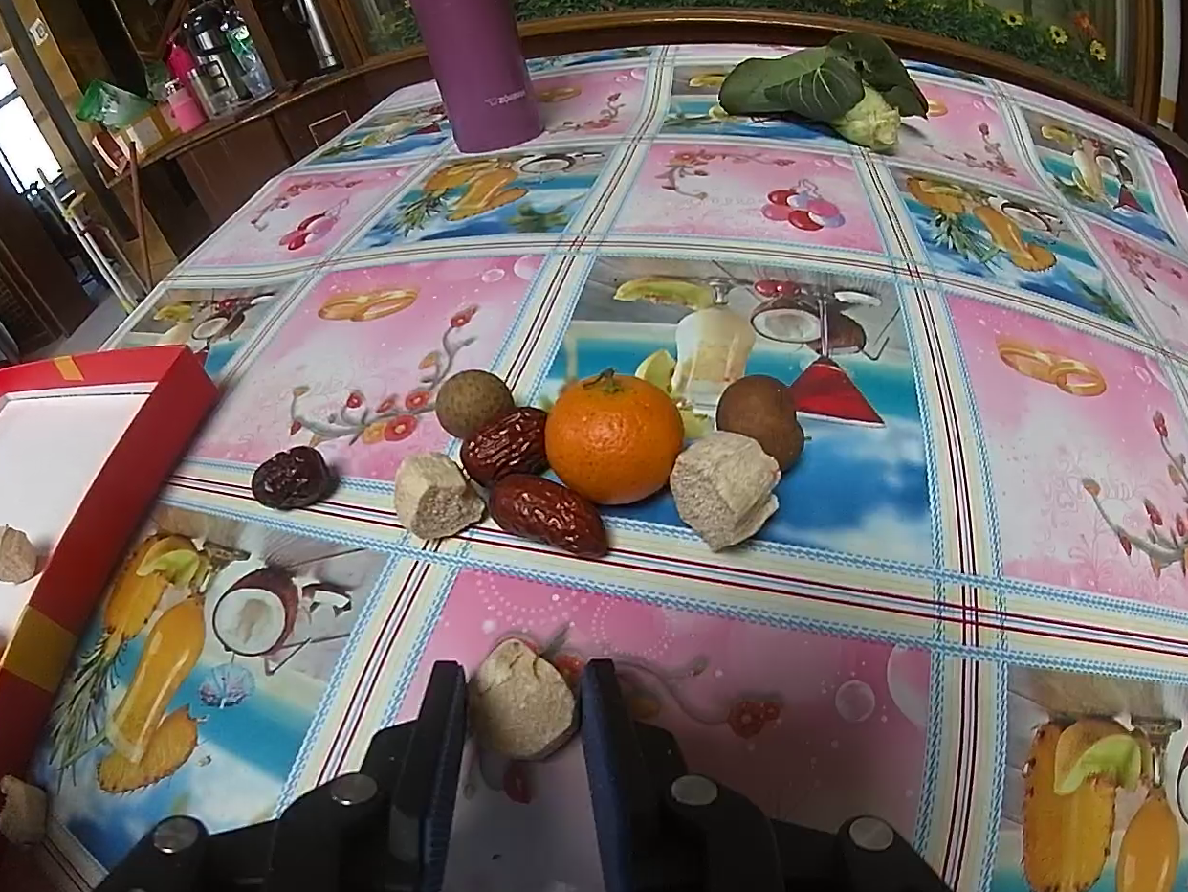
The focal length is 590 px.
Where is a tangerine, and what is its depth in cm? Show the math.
Position in the image: (612, 430)
Edges: (551, 410), (672, 465)
Apparent span = sqrt((672 - 551)^2 + (465 - 410)^2) = 133 px
True span ≈ 3.3 cm
Depth = focal length * true span / apparent span = 590 * 3.3 / 133 = 14.6 cm
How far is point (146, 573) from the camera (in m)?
0.186
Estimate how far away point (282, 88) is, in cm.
110.9
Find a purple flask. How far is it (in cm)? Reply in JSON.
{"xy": [485, 76], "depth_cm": 29.6}
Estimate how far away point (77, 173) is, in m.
1.366
